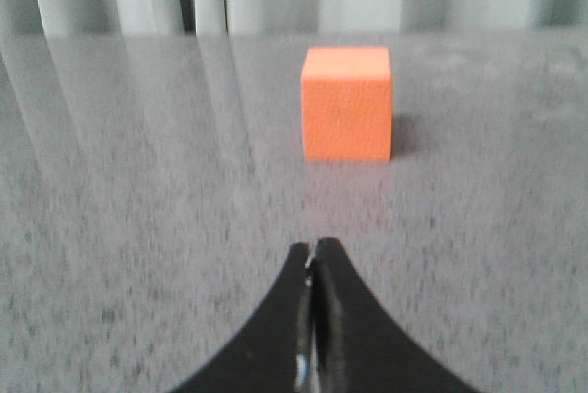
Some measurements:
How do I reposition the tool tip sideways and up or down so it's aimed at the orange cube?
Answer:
Just 1.8 cm to the right and 0.0 cm up.
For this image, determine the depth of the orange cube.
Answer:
Somewhere near 30.7 cm.
